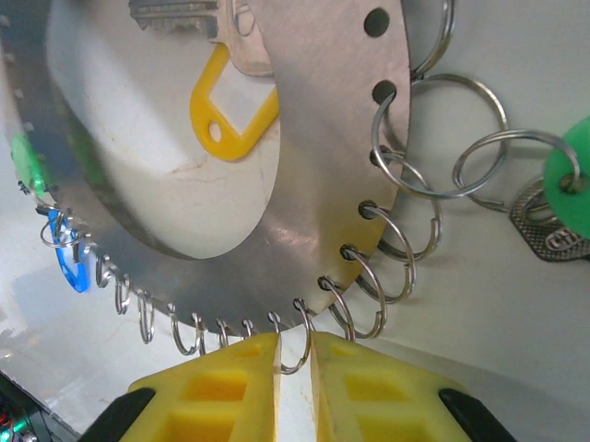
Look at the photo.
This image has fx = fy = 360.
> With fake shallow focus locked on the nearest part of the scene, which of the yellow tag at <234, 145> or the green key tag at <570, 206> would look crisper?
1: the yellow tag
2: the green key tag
2
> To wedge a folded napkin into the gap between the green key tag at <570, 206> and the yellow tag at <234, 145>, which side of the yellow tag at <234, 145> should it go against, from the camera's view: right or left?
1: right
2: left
1
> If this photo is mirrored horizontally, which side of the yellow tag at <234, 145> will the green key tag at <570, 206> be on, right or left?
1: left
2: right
1
